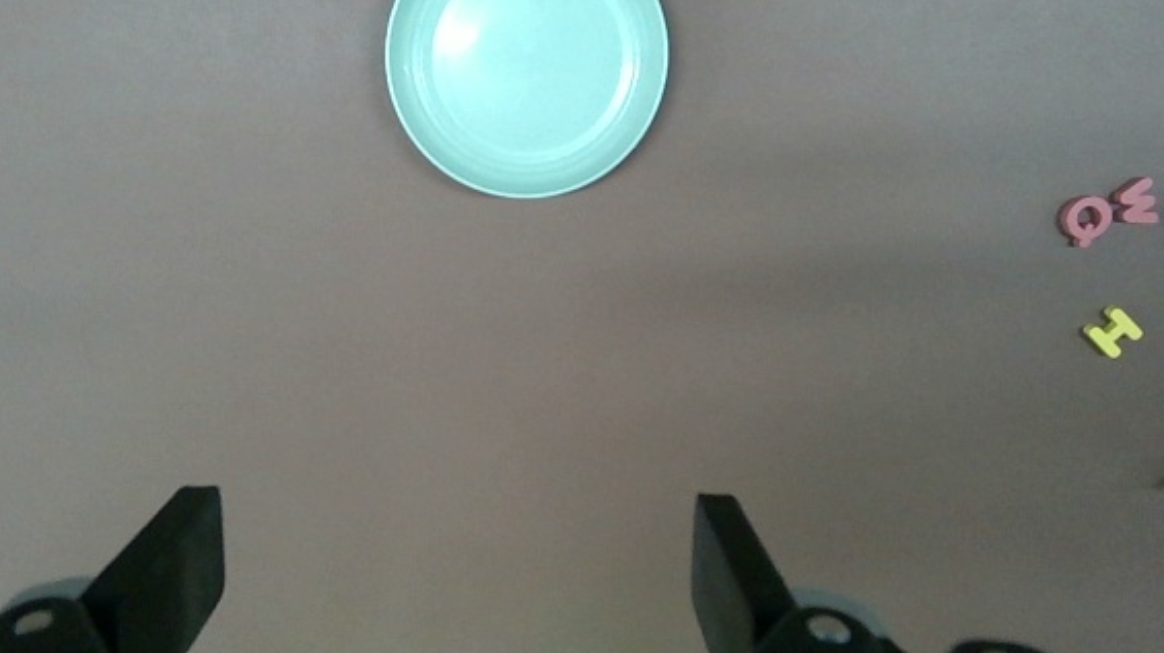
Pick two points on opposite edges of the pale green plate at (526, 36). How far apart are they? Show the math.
True size ~ 19.8 cm
Edge pixels: (386, 53), (666, 53)
Apparent size = 666 - 386 = 280 px
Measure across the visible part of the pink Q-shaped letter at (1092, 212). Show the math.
True size ~ 3.7 cm
Edge pixels: (1066, 233), (1107, 202)
Apparent size = sqrt((1107 - 1066)**2 + (233 - 202)**2) = 51 px
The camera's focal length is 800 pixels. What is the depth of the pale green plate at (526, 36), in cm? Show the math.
Depth = focal length * true size / apparent size = 800 * 19.8 / 280 = 56.6 cm
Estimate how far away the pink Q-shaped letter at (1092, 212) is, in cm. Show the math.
Depth = focal length * true size / apparent size = 800 * 3.7 / 51 = 58.0 cm
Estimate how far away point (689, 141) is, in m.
0.595
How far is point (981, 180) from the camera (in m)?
0.597
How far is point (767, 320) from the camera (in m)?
0.622
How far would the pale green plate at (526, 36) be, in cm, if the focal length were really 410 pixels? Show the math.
Depth = focal length * true size / apparent size = 410 * 19.8 / 280 = 29.0 cm
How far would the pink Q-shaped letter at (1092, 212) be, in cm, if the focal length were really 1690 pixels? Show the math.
Depth = focal length * true size / apparent size = 1690 * 3.7 / 51 = 122.6 cm
